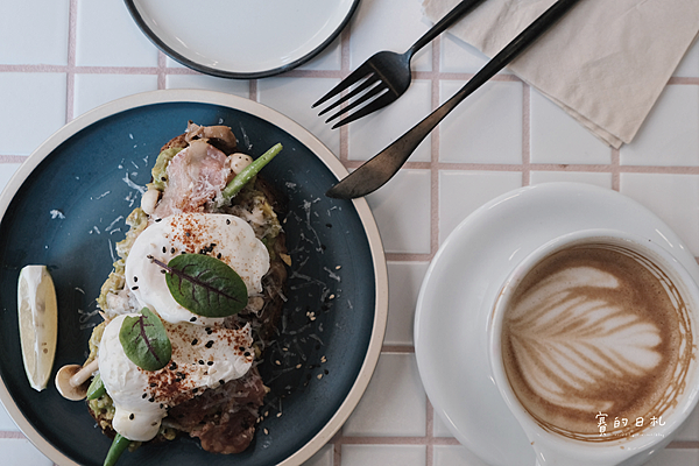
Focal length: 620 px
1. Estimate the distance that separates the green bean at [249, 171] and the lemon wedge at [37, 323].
14.3 cm
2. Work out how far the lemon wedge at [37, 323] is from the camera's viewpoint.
34.1 cm
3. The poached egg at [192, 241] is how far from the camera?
31.7 cm
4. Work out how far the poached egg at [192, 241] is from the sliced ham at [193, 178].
3.7 cm
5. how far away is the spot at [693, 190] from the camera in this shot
38.1 cm
